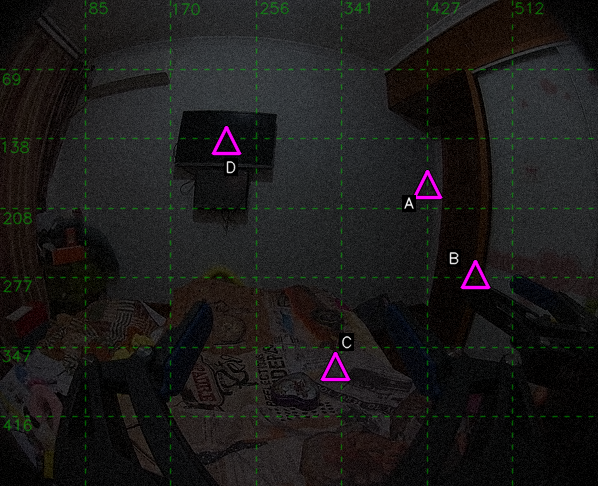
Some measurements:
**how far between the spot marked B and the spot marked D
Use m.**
about 1.84 m

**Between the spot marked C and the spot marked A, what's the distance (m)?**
about 2.13 m

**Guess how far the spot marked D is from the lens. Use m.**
about 1.47 m

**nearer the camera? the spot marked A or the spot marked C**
the spot marked C

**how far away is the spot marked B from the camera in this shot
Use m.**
about 1.03 m

